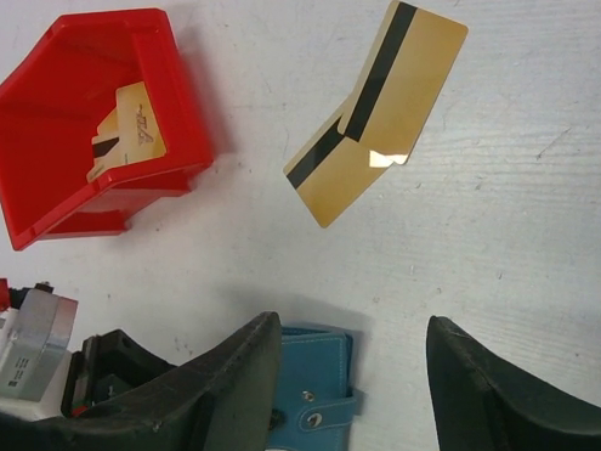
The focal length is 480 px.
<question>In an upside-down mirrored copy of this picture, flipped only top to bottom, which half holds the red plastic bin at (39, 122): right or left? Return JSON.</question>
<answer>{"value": "left"}</answer>
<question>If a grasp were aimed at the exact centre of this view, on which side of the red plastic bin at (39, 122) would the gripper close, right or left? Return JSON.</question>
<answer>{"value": "right"}</answer>
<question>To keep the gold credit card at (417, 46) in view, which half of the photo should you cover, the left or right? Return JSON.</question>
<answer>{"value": "left"}</answer>
